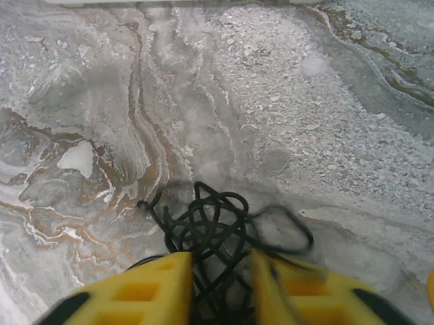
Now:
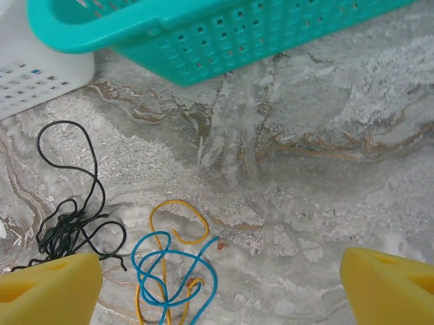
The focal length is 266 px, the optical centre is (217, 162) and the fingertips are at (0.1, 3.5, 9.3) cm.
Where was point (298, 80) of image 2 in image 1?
out of view
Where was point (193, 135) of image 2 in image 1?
out of view
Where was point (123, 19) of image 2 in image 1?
out of view
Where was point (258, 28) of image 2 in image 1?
out of view
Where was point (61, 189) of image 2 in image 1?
[212, 144]
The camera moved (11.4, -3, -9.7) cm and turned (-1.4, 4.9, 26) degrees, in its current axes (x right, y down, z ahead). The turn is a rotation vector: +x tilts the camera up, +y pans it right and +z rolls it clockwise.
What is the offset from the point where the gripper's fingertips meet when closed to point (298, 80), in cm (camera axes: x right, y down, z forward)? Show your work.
Same point in image 1: out of view, so can't triangulate
Depth by eye ≈ 19.5 cm
Right of the camera = (x - centre x) · depth / focal length = (298 - 217) · 19.5 / 266 = 5.9 cm
Down from the camera = (y - centre y) · depth / focal length = (80 - 162) · 19.5 / 266 = -6.0 cm
Offset = (right, down, depth) - fingertips = (5.9, -6.0, 19.5) - (0.1, 3.5, 9.3) = (5.8, -9.5, 10.2) cm
Between the fingers? no
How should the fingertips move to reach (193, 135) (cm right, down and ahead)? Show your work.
Same point in image 1: out of view, so can't triangulate
Depth by eye ≈ 20.4 cm
Right of the camera = (x - centre x) · depth / focal length = (193 - 217) · 20.4 / 266 = -1.8 cm
Down from the camera = (y - centre y) · depth / focal length = (135 - 162) · 20.4 / 266 = -2.1 cm
Offset = (right, down, depth) - fingertips = (-1.8, -2.1, 20.4) - (0.1, 3.5, 9.3) = (-1.9, -5.6, 11.1) cm
Between the fingers? no
